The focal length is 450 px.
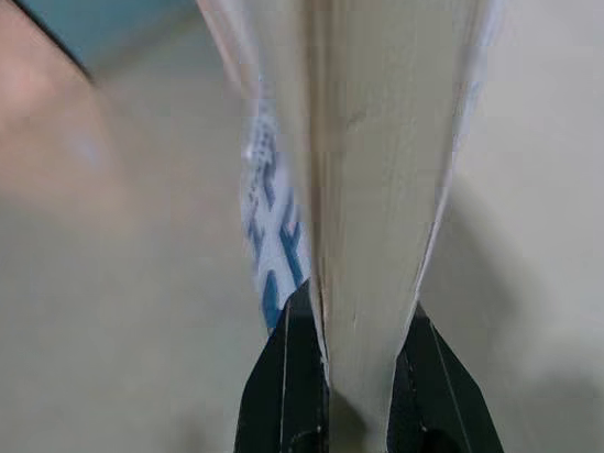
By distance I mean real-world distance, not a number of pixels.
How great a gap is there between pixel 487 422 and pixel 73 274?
945 mm

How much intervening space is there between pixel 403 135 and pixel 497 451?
48 millimetres

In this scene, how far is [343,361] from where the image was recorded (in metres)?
0.069

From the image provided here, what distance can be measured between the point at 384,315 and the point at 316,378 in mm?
14

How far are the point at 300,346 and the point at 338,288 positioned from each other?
0.57 inches

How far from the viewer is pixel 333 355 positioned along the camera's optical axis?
6.9cm

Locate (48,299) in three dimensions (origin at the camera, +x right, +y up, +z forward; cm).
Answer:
(-50.1, -14.5, 88.2)

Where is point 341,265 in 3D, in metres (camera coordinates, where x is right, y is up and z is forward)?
(0.006, -0.005, 0.062)

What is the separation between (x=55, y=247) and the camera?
893 mm

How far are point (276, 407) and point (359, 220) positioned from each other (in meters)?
0.030

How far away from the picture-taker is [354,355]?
6.9cm

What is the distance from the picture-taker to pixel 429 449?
65 millimetres

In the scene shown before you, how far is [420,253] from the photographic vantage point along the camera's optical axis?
62 millimetres

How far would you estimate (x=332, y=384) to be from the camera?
72mm

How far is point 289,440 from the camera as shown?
0.062 meters

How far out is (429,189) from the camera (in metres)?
0.058

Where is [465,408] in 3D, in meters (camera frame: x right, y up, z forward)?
(0.025, -0.028, 0.066)
